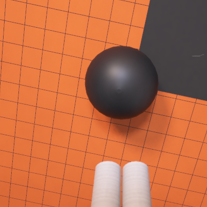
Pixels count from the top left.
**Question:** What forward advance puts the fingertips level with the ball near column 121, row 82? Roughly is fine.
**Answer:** Roughly 6 centimeters.

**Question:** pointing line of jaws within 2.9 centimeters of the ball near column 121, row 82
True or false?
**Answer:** True

